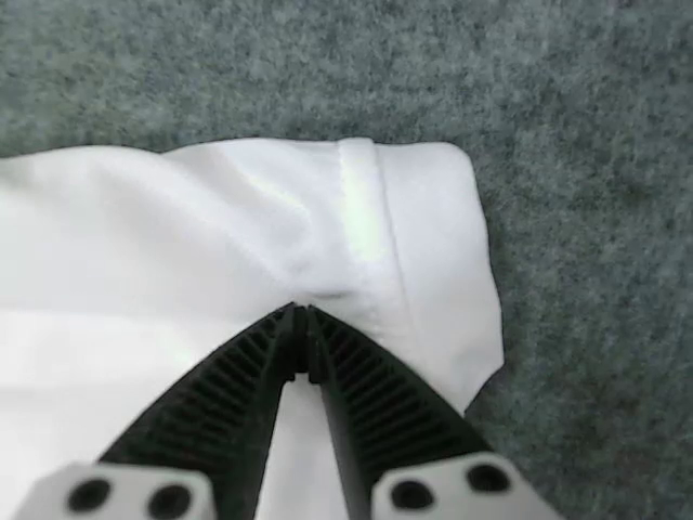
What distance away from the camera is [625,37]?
0.368 feet

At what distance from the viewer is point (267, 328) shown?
11.3cm

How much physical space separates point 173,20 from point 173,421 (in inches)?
3.44

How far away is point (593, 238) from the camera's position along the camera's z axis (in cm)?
11.9

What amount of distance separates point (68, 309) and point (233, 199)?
0.157ft

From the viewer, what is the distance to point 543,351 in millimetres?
123

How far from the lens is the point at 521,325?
0.400 ft

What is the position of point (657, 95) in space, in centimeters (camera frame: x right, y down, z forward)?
(7.4, -3.6, 11.4)

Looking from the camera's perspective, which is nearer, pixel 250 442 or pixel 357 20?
pixel 250 442

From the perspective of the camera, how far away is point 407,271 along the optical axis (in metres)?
0.12

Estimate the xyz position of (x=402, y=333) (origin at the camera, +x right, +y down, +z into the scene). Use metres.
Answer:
(0.015, 0.019, 0.118)

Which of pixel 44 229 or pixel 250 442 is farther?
pixel 44 229

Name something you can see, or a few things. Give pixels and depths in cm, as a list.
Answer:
- hemmed sleeve [433,228]: 11.6 cm

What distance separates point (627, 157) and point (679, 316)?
1.65 inches

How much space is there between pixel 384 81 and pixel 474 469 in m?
0.08

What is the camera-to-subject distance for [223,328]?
11.9 cm

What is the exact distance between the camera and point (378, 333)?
118 millimetres
